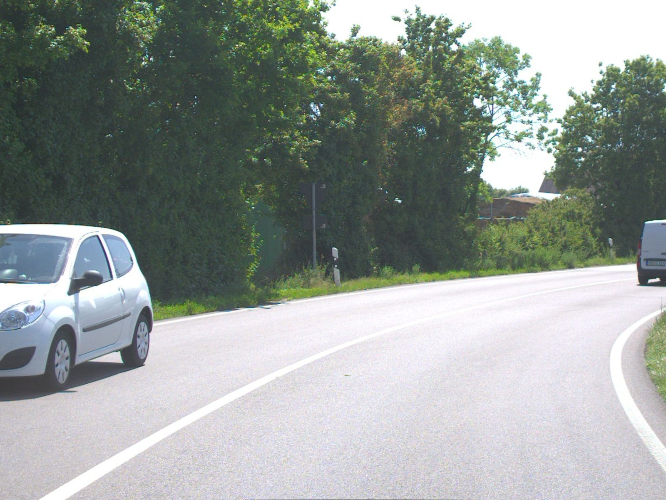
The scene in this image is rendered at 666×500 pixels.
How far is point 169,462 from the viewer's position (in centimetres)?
920

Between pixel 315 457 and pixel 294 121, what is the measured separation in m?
22.7

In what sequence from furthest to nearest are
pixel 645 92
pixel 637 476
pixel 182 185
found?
pixel 645 92, pixel 182 185, pixel 637 476

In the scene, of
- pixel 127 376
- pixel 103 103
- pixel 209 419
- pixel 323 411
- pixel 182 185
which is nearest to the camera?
pixel 209 419

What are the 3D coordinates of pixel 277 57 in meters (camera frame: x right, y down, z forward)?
(-1.11, -3.79, 28.28)

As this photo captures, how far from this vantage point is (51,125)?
23.1 m

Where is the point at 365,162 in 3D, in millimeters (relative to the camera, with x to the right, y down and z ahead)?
(884, -2354, 38750)

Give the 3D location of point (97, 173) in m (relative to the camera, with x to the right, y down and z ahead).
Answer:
(-4.12, -1.33, 25.04)

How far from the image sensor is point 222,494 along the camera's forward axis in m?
8.09

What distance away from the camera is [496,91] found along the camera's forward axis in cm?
4515

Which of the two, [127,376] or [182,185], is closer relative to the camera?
[127,376]

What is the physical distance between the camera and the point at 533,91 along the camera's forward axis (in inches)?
1925

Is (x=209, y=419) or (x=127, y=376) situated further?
(x=127, y=376)

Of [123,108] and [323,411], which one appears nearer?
[323,411]

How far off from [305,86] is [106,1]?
25.1 ft

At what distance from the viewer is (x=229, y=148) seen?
30664mm

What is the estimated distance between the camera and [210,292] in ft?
93.9

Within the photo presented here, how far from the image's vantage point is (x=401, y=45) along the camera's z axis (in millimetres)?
39940

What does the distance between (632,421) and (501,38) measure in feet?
124

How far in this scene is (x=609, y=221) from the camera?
58.8m

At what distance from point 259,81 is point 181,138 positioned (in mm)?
3572

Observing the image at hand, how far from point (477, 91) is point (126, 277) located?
30.3m

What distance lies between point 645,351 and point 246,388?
22.2 feet
